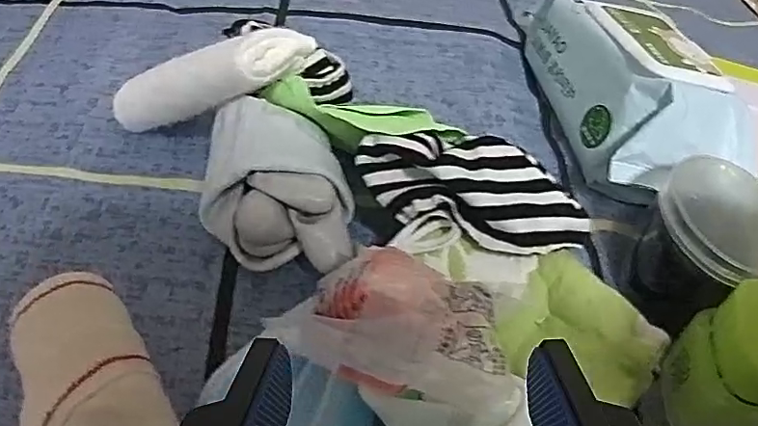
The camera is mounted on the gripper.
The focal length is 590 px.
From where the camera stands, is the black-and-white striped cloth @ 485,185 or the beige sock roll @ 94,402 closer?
Closer: the beige sock roll
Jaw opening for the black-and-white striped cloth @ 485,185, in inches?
It's about 1.5 inches across.
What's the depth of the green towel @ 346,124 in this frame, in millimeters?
249 millimeters or so.
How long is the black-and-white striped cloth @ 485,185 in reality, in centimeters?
Maybe 9.6 centimeters.
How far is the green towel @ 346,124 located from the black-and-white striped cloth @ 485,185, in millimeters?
It comes to 70 millimeters.
